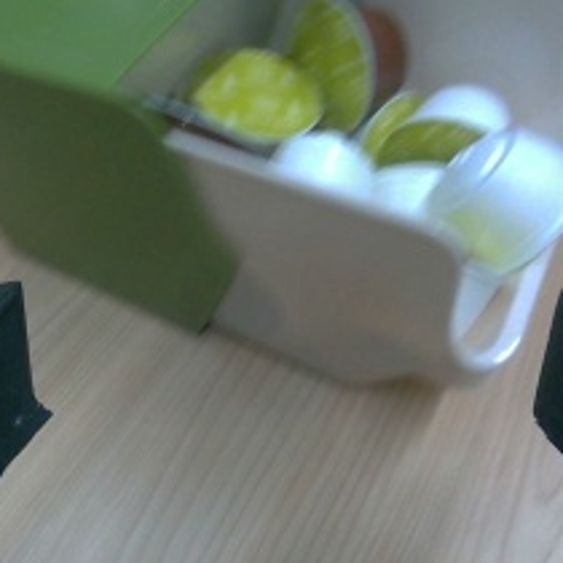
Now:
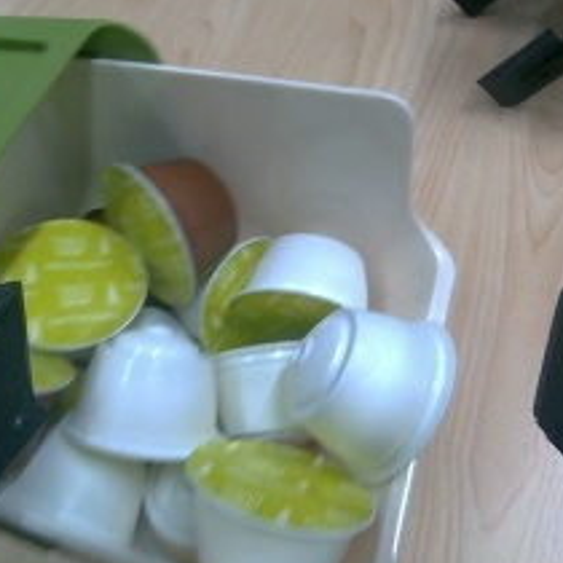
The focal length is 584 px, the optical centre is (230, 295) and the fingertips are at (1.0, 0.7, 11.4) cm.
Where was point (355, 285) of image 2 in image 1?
[504, 125]
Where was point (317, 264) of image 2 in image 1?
[474, 106]
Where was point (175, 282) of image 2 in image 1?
[347, 108]
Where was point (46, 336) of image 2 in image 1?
[242, 125]
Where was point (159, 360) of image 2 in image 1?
[333, 154]
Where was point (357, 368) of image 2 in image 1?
[506, 170]
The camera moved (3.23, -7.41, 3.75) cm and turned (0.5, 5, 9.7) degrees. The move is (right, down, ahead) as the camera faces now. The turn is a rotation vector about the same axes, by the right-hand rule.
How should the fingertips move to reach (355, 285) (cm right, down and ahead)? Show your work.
Match in image 1: (504, 125)
Lens distortion: small
With the camera's turn undone = (504, 125) rotated by (-0.5, -5, -9.7) degrees = (413, 98)
Shift in y = 98 - 285 = -187 px
Pixels from centre = 98 - 295 = -197 px
Depth = (focal length * move down - pixels from centre * move ahead) / shift = (584 * (-7.41) - (-197) * 3.75) / (-187) = (-4327.44 - (-738.75)) / (-187) = -3588.69 / (-187) = 19.2 cm
Right of the camera = (x - centre x) * depth / focal length = (355 - 230) * 19.2 / 584 = 4.1 cm
Down from the camera = (y - centre y) * depth / focal length = (285 - 295) * 19.2 / 584 = -0.3 cm
Offset = (right, down, depth) - fingertips = (4.1, -0.3, 19.2) - (1.0, 0.7, 11.4) = (3.1, -1.0, 7.8) cm
Between the fingers? no
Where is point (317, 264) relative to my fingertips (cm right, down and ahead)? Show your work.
Match in image 1: (474, 106)
Lens distortion: small
With the camera's turn undone = (474, 106) rotated by (-0.5, -5, -9.7) degrees = (382, 84)
Shift in y = 84 - 264 = -180 px
Pixels from centre = 84 - 295 = -211 px
Depth = (focal length * move down - pixels from centre * move ahead) / shift = (584 * (-7.41) - (-211) * 3.75) / (-180) = (-4327.44 - (-791.25)) / (-180) = -3536.19 / (-180) = 19.6 cm
Right of the camera = (x - centre x) * depth / focal length = (317 - 230) * 19.6 / 584 = 2.9 cm
Down from the camera = (y - centre y) * depth / focal length = (264 - 295) * 19.6 / 584 = -1.0 cm
Offset = (right, down, depth) - fingertips = (2.9, -1.0, 19.6) - (1.0, 0.7, 11.4) = (1.9, -1.7, 8.2) cm
Between the fingers? no
